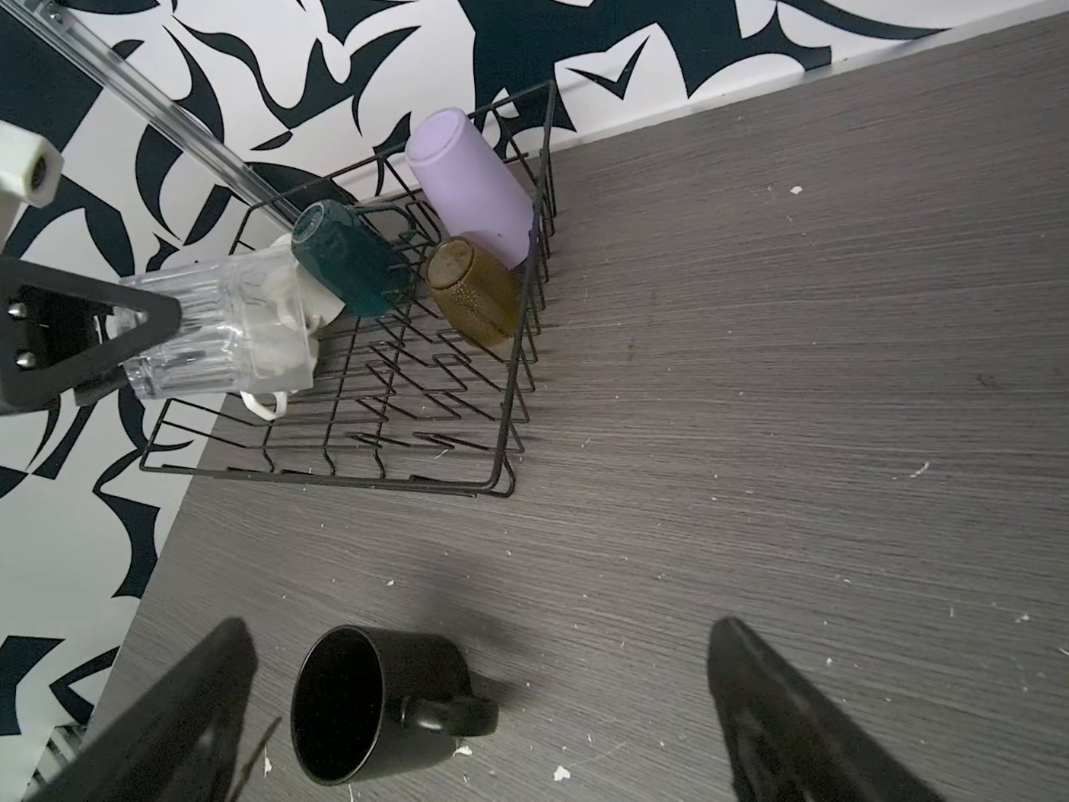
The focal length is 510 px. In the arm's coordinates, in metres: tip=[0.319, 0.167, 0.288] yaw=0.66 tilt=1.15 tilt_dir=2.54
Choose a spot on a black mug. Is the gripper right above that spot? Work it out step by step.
Black mug: at (386, 701)
Spot straight below the gripper: (772, 697)
Gap right in the image ≈ -0.195 m
Gap up in the image ≈ -0.005 m
Image right, in the arm's axes = (cos(yaw), sin(yaw)) = (cos(0.66), sin(0.66)) = (0.790, 0.613)
Image up, in the arm's axes = (-sin(yaw), cos(yaw)) = (-0.613, 0.790)
Move = gap right * image right + gap up * image up = -0.195 * (0.790, 0.613) + (-0.005) * (-0.613, 0.790) = (-0.151, -0.123) m
Target = tip + move = (0.319, 0.167) + (-0.151, -0.123) = (0.168, 0.044) m
Length of the move = sqrt((-0.151)^2 + (-0.123)^2) = 0.195 m
Lined up (within 0.02 m)? 0.195 >= 0.02, so no
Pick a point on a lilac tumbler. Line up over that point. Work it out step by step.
Lilac tumbler: at (472, 188)
Spot straight below the gripper: (772, 697)
Gap right in the image ≈ -0.117 m
Gap up in the image ≈ 0.330 m
Image right, in the arm's axes = (cos(yaw), sin(yaw)) = (cos(0.66), sin(0.66)) = (0.790, 0.613)
Image up, in the arm's axes = (-sin(yaw), cos(yaw)) = (-0.613, 0.790)
Move = gap right * image right + gap up * image up = -0.117 * (0.790, 0.613) + 0.330 * (-0.613, 0.790) = (-0.295, 0.189) m
Target = tip + move = (0.319, 0.167) + (-0.295, 0.189) = (0.024, 0.356) m
Length of the move = sqrt((-0.295)^2 + 0.189^2) = 0.350 m
Lined up to begin with (within 0.02 m)? 0.350 >= 0.02, so no
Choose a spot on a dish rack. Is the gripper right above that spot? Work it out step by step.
Dish rack: at (411, 413)
Spot straight below the gripper: (772, 697)
Gap right in the image ≈ -0.250 m
Gap up in the image ≈ 0.213 m
Image right, in the arm's axes = (cos(yaw), sin(yaw)) = (cos(0.66), sin(0.66)) = (0.790, 0.613)
Image up, in the arm's axes = (-sin(yaw), cos(yaw)) = (-0.613, 0.790)
Move = gap right * image right + gap up * image up = -0.250 * (0.790, 0.613) + 0.213 * (-0.613, 0.790) = (-0.328, 0.015) m
Target = tip + move = (0.319, 0.167) + (-0.328, 0.015) = (-0.009, 0.182) m
Length of the move = sqrt((-0.328)^2 + 0.015^2) = 0.328 m
Lined up (within 0.02 m)? 0.328 >= 0.02, so no
